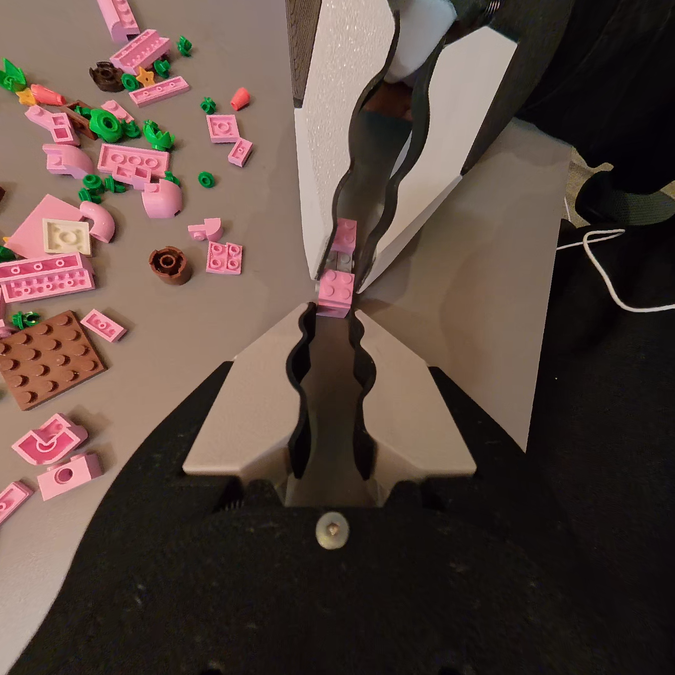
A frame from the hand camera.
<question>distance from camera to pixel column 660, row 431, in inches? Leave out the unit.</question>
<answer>5.4</answer>
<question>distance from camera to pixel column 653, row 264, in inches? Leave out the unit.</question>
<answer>6.9</answer>
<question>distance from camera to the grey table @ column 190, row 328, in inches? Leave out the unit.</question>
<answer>5.5</answer>
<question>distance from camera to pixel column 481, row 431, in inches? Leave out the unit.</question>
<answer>2.9</answer>
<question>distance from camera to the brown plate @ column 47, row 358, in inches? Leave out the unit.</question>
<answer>4.8</answer>
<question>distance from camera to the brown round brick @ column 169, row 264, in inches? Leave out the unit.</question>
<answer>5.5</answer>
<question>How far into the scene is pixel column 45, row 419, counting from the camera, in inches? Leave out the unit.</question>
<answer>4.7</answer>
